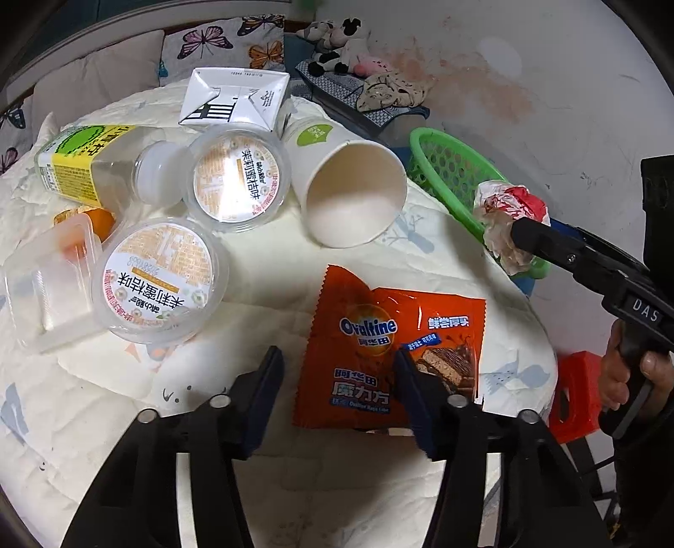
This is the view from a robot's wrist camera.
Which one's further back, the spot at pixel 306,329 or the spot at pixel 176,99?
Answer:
spot at pixel 176,99
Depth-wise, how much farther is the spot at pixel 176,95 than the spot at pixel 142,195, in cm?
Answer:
15
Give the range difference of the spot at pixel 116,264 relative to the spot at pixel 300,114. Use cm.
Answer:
-18
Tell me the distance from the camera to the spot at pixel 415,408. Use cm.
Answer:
8
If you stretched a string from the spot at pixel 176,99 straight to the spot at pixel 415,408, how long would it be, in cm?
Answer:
44
